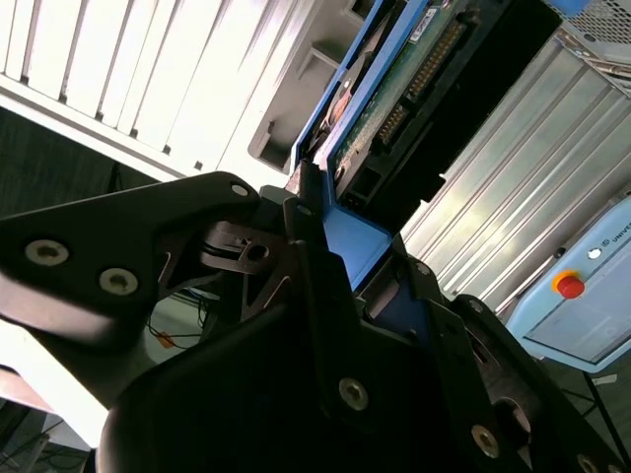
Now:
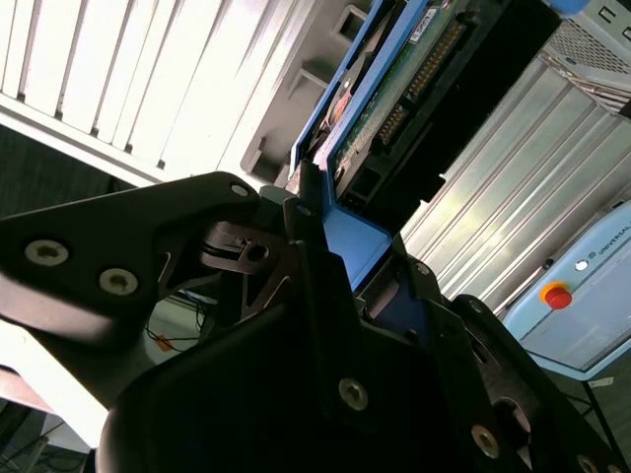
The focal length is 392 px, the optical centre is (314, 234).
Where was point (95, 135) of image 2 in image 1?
[99, 119]
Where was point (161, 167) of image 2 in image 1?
[166, 152]
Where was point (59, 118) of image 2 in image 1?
[63, 102]
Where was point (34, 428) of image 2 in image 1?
[34, 425]
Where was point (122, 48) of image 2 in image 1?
[128, 29]
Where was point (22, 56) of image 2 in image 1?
[25, 37]
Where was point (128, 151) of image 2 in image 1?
[133, 136]
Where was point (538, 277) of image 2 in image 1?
[550, 266]
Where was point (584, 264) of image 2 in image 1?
[597, 252]
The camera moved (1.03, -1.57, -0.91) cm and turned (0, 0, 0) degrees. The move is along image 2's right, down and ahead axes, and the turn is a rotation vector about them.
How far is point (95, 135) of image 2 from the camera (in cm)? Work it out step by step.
Same point in image 1: (99, 119)
Lens distortion: small
Corrected for the turn = (99, 119) rotated by (0, 0, 0) degrees = (99, 119)
Disparity in y = 119 - 135 = -16 px
Pixels from centre = 119 - 234 = -115 px
Depth = (focal length * move down - pixels from centre * move ahead) / disparity = (392 * (-1.57) - (-115) * (-0.91)) / (-16) = (-615.44 - 104.65) / (-16) = -720.09 / (-16) = 45.0 cm
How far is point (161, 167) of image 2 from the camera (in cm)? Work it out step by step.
Same point in image 1: (166, 152)
Lens distortion: small
Corrected for the turn = (166, 152) rotated by (0, 0, 0) degrees = (166, 152)
Disparity in y = 152 - 167 = -15 px
Pixels from centre = 152 - 234 = -82 px
Depth = (focal length * move down - pixels from centre * move ahead) / disparity = (392 * (-1.57) - (-82) * (-0.91)) / (-15) = (-615.44 - 74.62) / (-15) = -690.06 / (-15) = 46.0 cm
